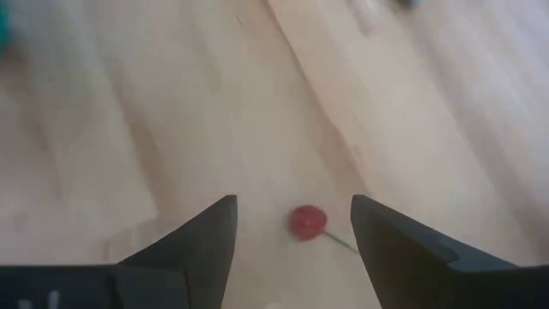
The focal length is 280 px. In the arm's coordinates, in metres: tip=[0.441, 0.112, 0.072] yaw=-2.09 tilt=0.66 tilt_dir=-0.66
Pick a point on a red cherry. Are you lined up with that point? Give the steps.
Red cherry: at (306, 222)
Where the gripper would land, going straight down: (274, 218)
Gap right in the image ≈ 0.020 m
Gap up in the image ≈ -0.003 m
Image right, in the arm's axes = (cos(yaw), sin(yaw)) = (cos(-2.09), sin(-2.09)) = (-0.496, -0.868)
Image up, in the arm's axes = (-sin(yaw), cos(yaw)) = (0.868, -0.496)
Move = gap right × image right + gap up × image up = 0.020 × (-0.496, -0.868) + (-0.003) × (0.868, -0.496) = (-0.013, -0.016) m
New position = tip + move = (0.441, 0.112) + (-0.013, -0.016) = (0.428, 0.096) m
Distance to move = √((-0.013)² + (-0.016)²) = 0.021 m
Lined up (within 0.02 m)? 0.021 ≥ 0.02, so no
